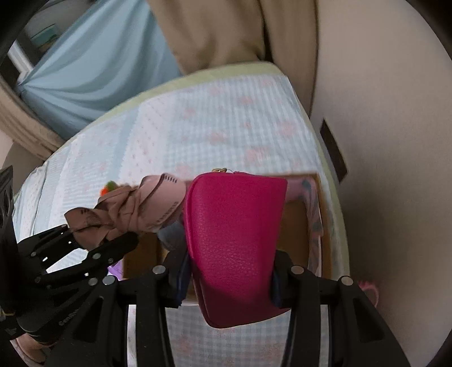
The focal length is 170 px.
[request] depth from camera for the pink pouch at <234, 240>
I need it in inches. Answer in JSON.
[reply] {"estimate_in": 3.3}
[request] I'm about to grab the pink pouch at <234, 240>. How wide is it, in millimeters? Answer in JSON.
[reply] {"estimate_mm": 47}
